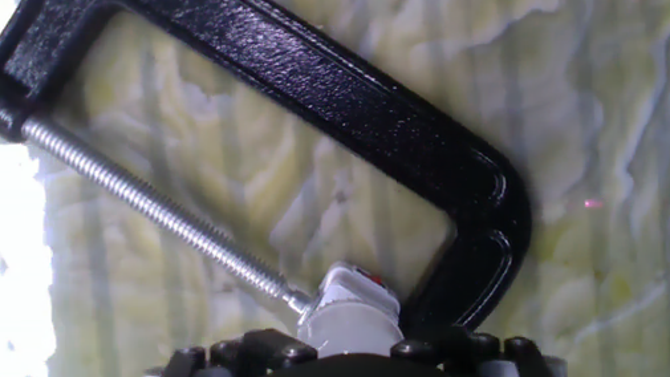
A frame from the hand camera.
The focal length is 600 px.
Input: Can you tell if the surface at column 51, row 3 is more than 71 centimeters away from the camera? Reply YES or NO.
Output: NO
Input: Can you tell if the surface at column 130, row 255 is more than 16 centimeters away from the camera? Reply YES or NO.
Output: YES
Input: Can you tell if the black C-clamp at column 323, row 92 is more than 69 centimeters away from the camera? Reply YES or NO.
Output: NO
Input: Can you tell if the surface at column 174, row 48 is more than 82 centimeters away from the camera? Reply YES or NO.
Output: NO
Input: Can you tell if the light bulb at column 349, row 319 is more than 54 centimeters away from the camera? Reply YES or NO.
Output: NO
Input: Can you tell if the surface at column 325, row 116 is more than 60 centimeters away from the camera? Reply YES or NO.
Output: NO
